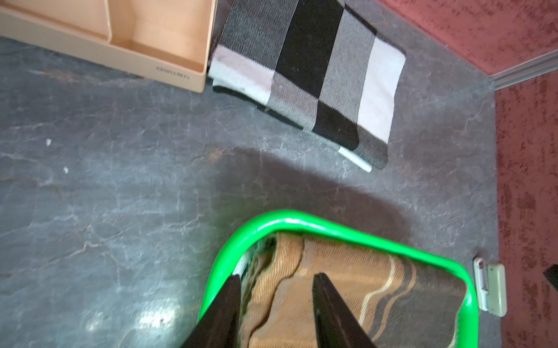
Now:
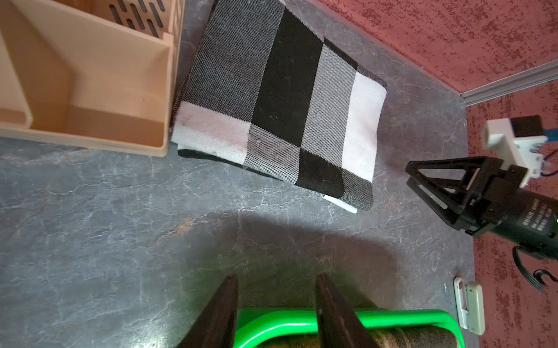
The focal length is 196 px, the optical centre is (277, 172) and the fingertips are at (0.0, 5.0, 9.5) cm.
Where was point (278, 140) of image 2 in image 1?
[298, 89]
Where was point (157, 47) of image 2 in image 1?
out of view
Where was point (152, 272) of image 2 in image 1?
[187, 187]
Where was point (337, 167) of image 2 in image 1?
[353, 122]
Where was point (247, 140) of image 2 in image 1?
[271, 84]
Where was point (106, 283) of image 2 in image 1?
[151, 188]
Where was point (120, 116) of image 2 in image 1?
[169, 54]
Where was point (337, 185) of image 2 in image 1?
[352, 137]
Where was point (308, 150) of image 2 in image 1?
[326, 103]
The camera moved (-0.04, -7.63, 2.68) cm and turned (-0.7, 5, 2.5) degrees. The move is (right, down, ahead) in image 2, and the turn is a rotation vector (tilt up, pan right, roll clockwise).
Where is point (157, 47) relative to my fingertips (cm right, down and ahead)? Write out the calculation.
In image 1: out of view, so can't triangulate
Depth by eye ≈ 13.6 cm
Right of the camera ≈ -8.4 cm
Down from the camera ≈ -8.2 cm
Offset = (right, down, depth) − fingertips = (-8.4, -8.2, 13.6) − (0.0, 5.0, 9.5) = (-8.4, -13.2, 4.1) cm
Would the fingertips close on that exact spot? no
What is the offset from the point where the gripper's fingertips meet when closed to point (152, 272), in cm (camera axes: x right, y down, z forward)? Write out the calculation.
In image 1: (187, 187)
Lens distortion: small
Corrected for the turn = (187, 187) rotated by (0.7, -5, -2.5) degrees = (166, 190)
Shift in y = 190 − 272 = -82 px
Pixels from centre = 190 − 172 = 18 px
Depth = (focal length × move down − pixels from centre × move ahead) ÷ shift = (196 × (-7.63) − 18 × 2.68) ÷ (-82) = (-1495.48 − 48.24) ÷ (-82) = -1543.72 ÷ (-82) = 18.8 cm
Right of the camera ≈ -12.0 cm
Down from the camera ≈ 9.1 cm
Offset = (right, down, depth) − fingertips = (-12.0, 9.1, 18.8) − (0.0, 5.0, 9.5) = (-12.0, 4.1, 9.3) cm
Would the fingertips close on that exact spot? no
